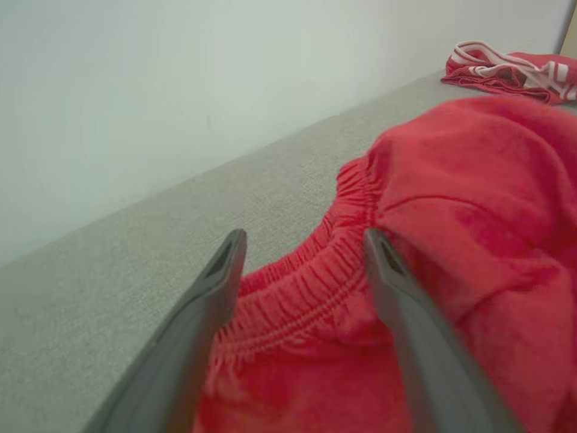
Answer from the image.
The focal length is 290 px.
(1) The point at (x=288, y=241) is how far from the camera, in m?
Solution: That's 0.20 meters.
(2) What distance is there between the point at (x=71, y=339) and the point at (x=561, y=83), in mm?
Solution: Close to 488 millimeters.
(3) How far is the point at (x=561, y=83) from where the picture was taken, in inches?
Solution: 12 inches or so.
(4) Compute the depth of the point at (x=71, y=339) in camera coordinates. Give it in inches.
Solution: Close to 6 inches.
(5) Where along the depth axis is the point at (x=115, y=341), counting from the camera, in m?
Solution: About 0.16 meters.
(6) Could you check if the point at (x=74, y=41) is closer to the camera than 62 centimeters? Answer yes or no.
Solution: yes
